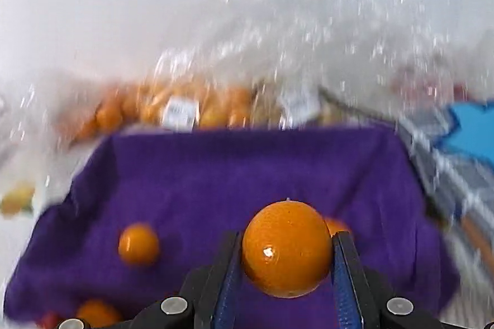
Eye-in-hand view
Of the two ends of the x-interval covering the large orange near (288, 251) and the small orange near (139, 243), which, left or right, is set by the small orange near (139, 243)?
Left.
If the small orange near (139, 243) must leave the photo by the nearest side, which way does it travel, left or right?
Left.
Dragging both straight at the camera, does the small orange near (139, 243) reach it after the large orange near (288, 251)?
Yes.
